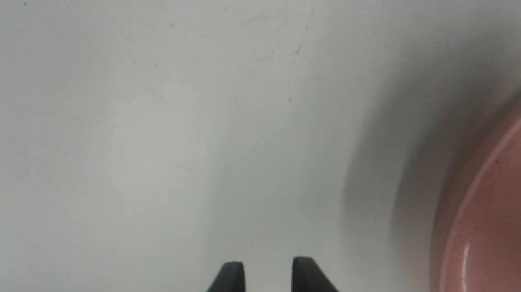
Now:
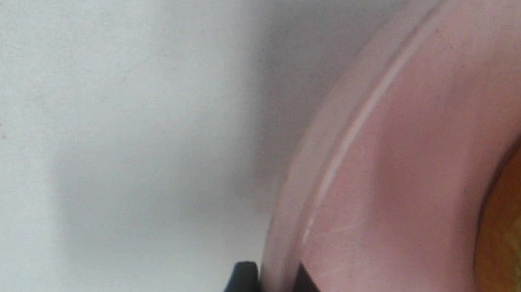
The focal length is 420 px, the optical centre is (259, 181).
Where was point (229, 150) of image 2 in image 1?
[453, 145]
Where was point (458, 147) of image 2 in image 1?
out of view
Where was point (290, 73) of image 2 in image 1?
[509, 95]
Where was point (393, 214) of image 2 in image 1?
out of view
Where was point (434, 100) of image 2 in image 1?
out of view
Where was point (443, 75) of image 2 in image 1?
out of view
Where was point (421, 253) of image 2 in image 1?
out of view
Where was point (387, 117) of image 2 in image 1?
out of view
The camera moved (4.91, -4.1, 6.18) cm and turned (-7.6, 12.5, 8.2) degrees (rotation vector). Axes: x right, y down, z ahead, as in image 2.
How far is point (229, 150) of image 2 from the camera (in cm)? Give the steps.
Match in image 1: (453, 145)
Lens distortion: small
Corrected for the turn = (453, 145) rotated by (7.6, -12.5, -8.2) degrees = (343, 73)
Parallax in x = 343 - 229 = 114 px
Pixels from centre = 343 - 259 = 84 px
Depth = (focal length * move right - pixels from centre * move ahead) / parallax = (420 * 4.91 - 84 * 6.18) / 114 = (2062.2 - 519.12) / 114 = 1543.08 / 114 = 13.5 cm
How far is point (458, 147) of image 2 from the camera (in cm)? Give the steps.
Match in image 1: out of view, so can't triangulate
Depth ~ 13.1 cm
